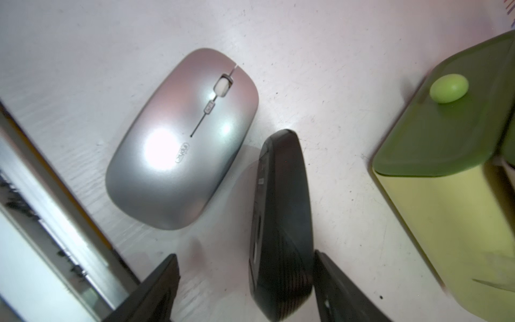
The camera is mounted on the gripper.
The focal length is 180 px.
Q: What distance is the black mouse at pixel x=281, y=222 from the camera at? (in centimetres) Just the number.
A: 7.9
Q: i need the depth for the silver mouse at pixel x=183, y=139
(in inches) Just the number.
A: 3.8
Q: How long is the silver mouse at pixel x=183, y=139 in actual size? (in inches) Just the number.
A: 4.0
